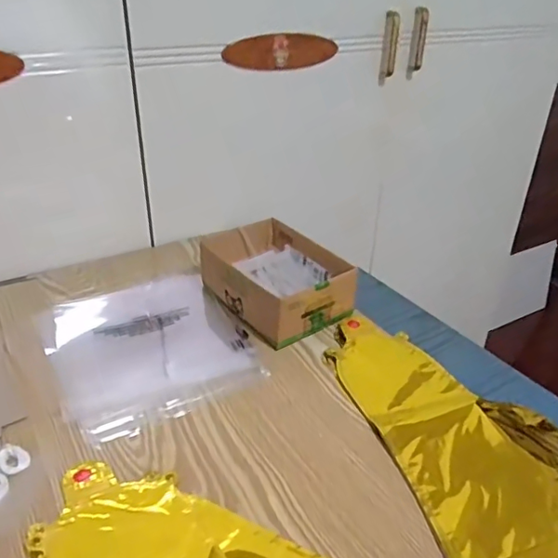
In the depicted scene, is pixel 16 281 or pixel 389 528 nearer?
pixel 389 528

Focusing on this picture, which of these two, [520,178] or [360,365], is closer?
[360,365]

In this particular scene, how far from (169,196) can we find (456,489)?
0.59 m

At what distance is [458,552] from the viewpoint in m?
0.40

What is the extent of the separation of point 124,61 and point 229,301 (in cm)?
35.6

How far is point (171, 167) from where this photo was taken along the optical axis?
819mm

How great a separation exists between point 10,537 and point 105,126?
0.54 meters

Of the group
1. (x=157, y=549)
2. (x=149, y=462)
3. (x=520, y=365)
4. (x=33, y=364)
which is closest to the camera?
(x=157, y=549)

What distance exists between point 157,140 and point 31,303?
29.3cm

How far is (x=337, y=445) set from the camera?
0.49m

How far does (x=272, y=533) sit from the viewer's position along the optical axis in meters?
0.41

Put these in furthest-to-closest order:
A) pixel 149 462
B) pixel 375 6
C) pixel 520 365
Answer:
pixel 520 365, pixel 375 6, pixel 149 462

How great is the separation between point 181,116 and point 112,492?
1.802 feet

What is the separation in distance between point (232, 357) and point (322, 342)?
0.352 feet

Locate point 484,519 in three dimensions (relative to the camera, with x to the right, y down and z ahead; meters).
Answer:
(0.165, 0.193, 0.424)

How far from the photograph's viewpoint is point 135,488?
446 millimetres

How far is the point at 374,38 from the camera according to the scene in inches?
35.05

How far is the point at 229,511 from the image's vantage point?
0.43m

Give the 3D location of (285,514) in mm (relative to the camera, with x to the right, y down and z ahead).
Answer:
(5, 193, 432)

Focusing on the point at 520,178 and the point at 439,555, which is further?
the point at 520,178

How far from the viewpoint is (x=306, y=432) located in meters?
0.51

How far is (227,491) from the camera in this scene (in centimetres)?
45.0

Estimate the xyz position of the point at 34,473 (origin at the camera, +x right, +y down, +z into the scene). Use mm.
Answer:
(-213, 170, 461)
